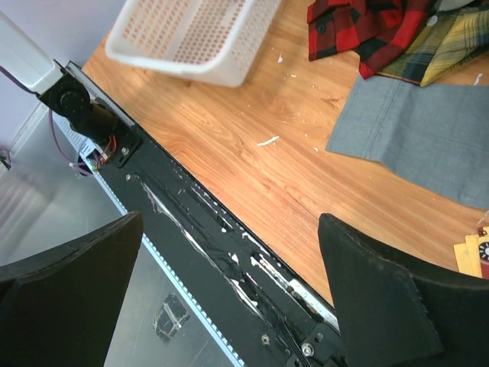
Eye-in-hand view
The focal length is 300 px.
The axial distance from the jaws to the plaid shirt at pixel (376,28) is 316 millimetres.
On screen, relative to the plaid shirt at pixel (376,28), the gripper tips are lower.
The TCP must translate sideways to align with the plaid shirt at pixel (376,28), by 180 millimetres to the right.
